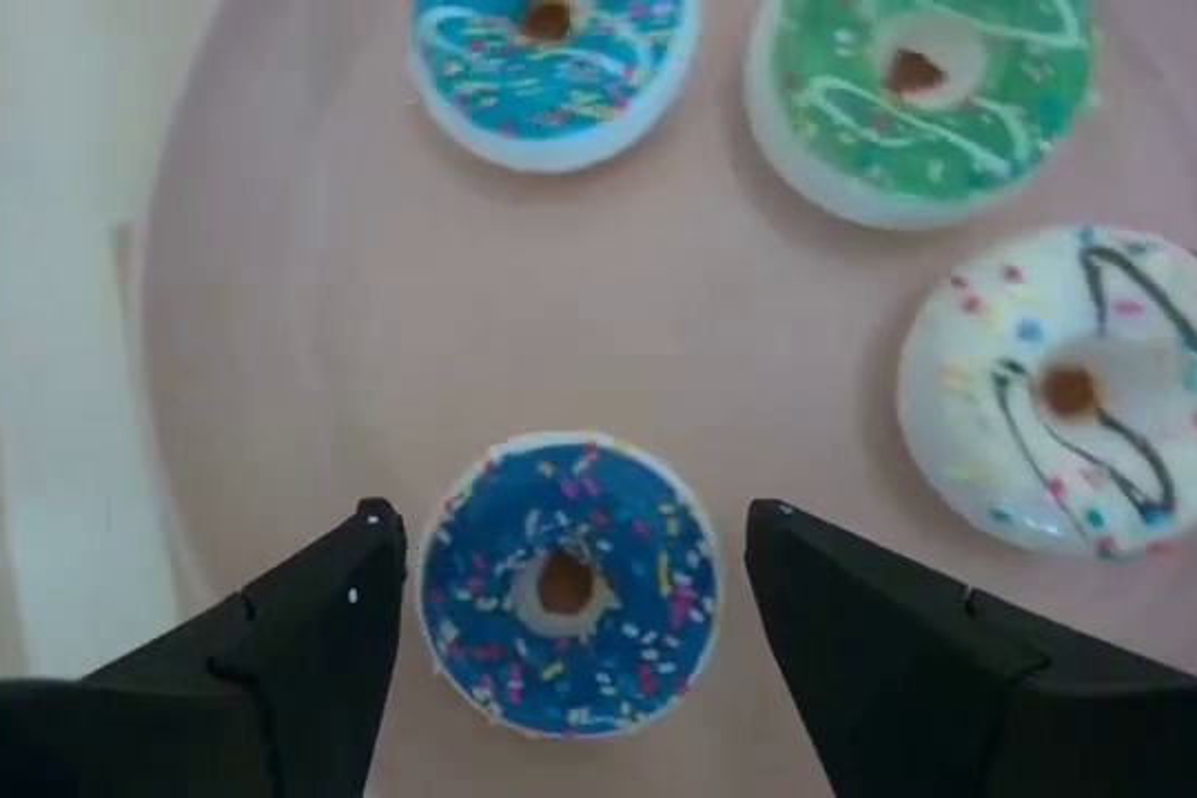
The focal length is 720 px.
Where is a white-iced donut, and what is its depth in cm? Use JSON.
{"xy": [1056, 391], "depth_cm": 10.1}
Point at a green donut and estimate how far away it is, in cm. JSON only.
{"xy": [947, 151], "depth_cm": 10.6}
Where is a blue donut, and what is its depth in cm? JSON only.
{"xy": [568, 490], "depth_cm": 11.1}
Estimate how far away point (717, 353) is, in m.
0.124
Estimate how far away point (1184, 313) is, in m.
0.100
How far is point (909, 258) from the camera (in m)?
0.118
